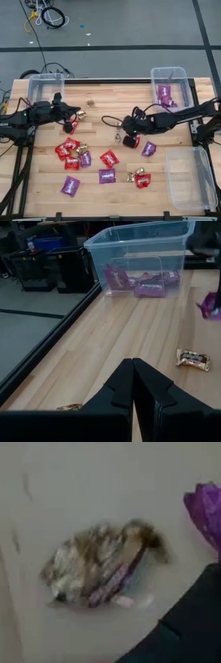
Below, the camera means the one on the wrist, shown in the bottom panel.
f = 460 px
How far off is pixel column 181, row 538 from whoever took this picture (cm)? About 18.9 centimetres
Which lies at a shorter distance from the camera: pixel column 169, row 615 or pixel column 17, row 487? Pixel column 169, row 615
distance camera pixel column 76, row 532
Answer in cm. About 19.4 centimetres
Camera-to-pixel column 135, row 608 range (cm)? About 18.6 centimetres
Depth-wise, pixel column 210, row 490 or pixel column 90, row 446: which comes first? Pixel column 210, row 490
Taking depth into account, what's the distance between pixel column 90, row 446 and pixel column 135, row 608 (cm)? About 7.2 centimetres
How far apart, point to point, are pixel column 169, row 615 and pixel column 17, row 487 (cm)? About 13.7 centimetres
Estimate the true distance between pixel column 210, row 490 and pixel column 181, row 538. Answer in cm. About 8.6 centimetres
